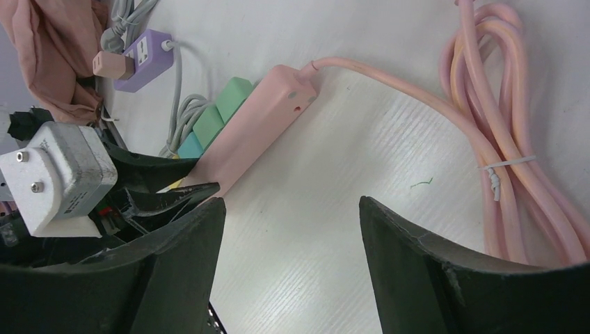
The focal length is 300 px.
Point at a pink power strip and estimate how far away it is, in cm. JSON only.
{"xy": [281, 97], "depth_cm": 24.2}
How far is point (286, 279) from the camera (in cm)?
30.3
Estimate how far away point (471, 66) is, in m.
0.168
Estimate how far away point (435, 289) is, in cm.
6.8
